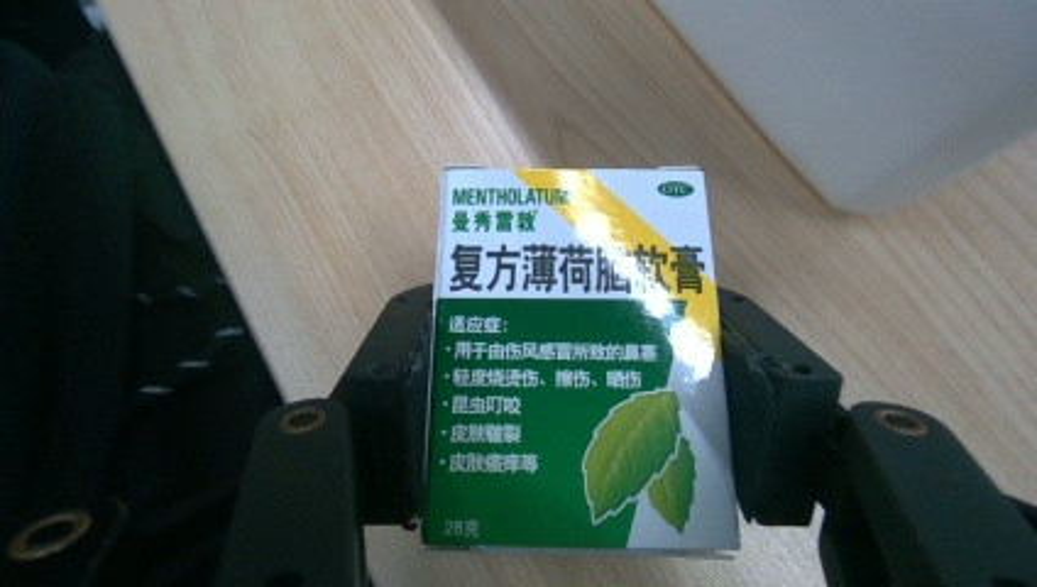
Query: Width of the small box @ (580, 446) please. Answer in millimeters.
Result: 44 mm.
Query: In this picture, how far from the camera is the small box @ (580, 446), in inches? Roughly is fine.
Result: 3 in.
